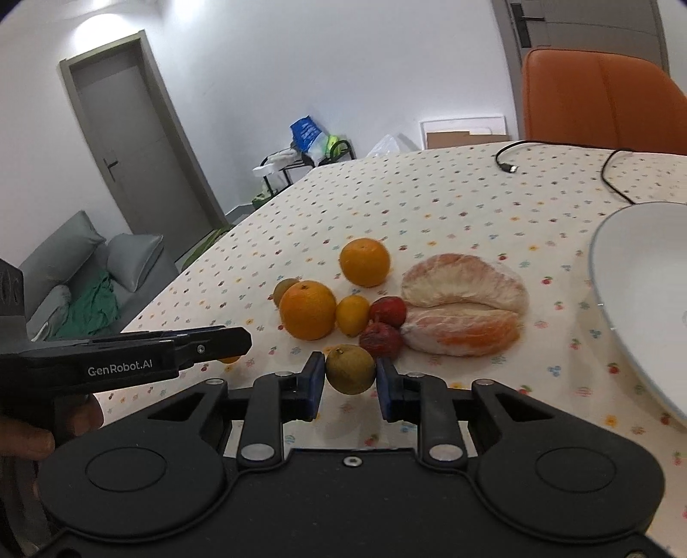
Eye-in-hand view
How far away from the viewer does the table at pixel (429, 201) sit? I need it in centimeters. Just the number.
33.6
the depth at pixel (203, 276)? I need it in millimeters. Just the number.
365
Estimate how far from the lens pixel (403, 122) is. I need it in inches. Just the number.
63.7
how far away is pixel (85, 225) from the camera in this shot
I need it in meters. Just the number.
1.537
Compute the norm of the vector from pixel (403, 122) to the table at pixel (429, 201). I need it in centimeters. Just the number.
153.1
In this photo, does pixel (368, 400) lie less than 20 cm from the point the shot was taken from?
Yes.
